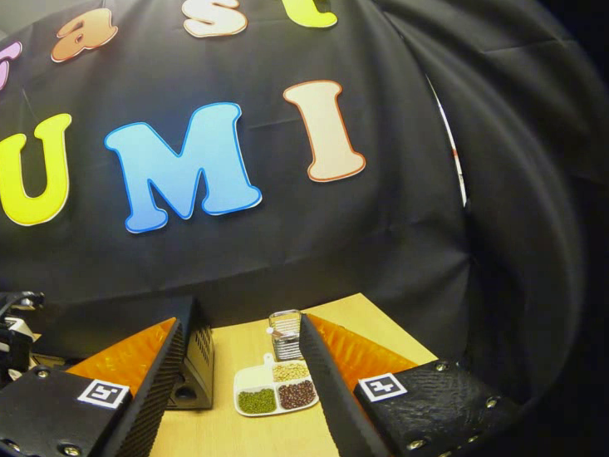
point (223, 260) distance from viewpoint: 0.626 meters
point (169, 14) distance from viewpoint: 0.441 meters
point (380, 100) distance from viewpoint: 0.651 meters
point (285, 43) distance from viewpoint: 0.557 meters
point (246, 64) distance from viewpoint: 0.541 meters
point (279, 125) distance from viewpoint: 0.599 meters
